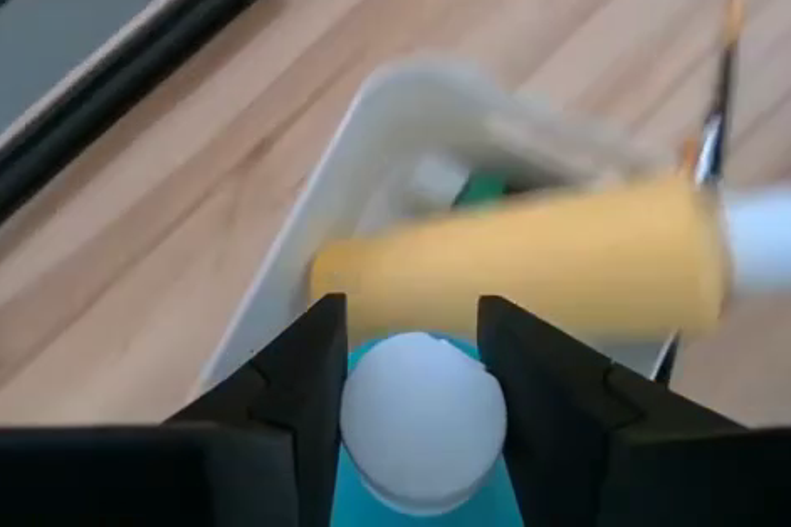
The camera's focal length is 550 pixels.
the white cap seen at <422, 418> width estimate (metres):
0.03
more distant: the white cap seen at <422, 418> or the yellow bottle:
yellow bottle
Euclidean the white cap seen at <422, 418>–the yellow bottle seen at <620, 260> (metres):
0.10
